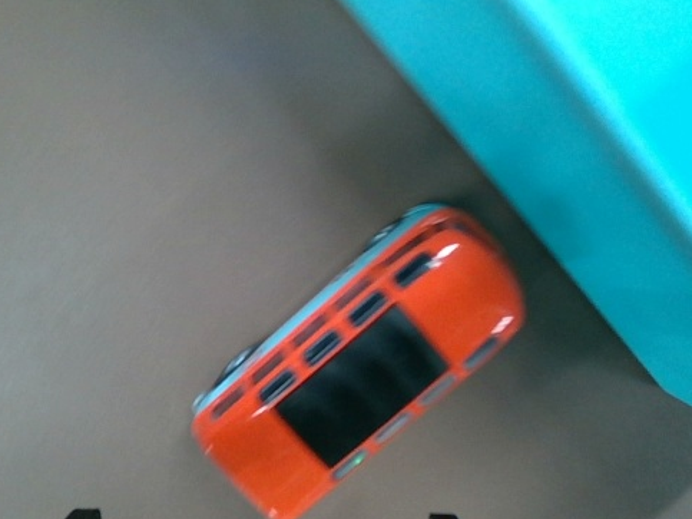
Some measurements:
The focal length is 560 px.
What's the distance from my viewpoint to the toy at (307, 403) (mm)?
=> 170 millimeters or so.
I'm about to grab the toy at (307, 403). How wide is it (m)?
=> My estimate is 0.052 meters.
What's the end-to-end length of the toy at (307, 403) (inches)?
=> Estimated 4.5 inches.
